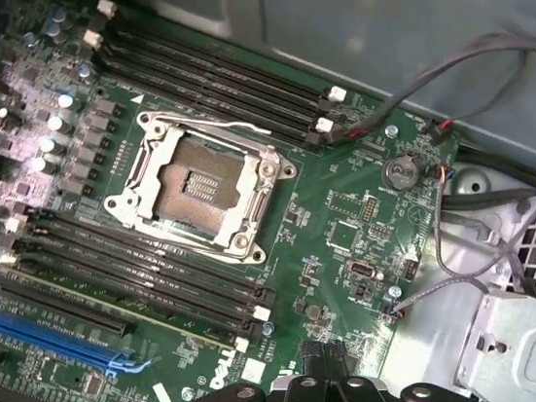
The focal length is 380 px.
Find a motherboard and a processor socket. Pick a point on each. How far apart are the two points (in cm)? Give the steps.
Motherboard: pixel (187, 234), depth ≈ 22.9 cm
Processor socket: pixel (197, 190), depth ≈ 23.5 cm
Difference in the image plane ≈ 2.7 cm
Depth difference = 23.5 - 22.9 = 0.6 cm
Distance = √(difference in the image plane² + depth difference²) = √(2.7² + 0.6²) = 2.8 cm
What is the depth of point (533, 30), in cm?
15.0
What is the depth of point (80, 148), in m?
0.232
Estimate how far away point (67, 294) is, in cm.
22.8
